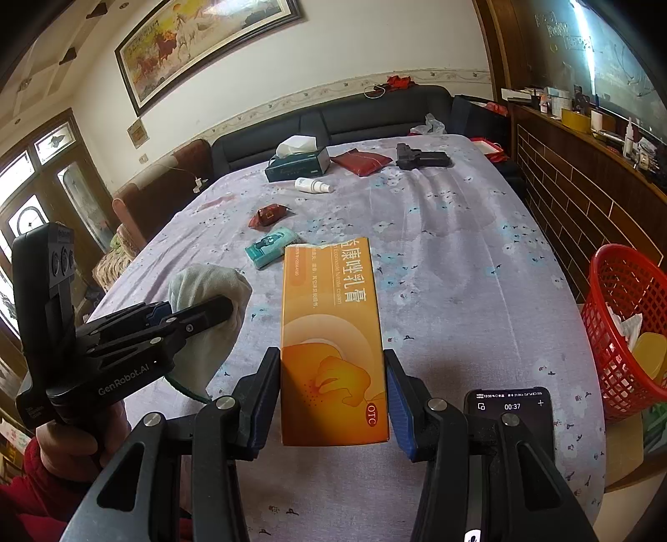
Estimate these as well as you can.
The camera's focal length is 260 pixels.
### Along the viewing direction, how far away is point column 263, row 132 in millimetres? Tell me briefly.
Roughly 1535 millimeters.

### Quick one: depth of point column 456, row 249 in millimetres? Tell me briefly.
That's 276 millimeters.

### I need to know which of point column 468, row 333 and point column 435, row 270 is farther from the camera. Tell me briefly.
Point column 435, row 270.

